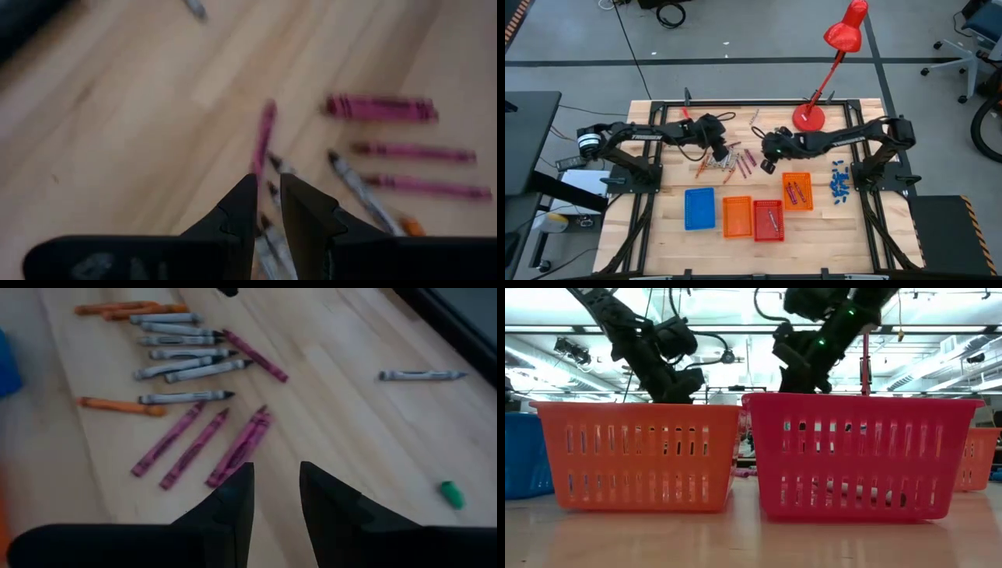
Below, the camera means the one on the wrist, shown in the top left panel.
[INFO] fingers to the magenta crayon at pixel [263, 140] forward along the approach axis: 0.08 m
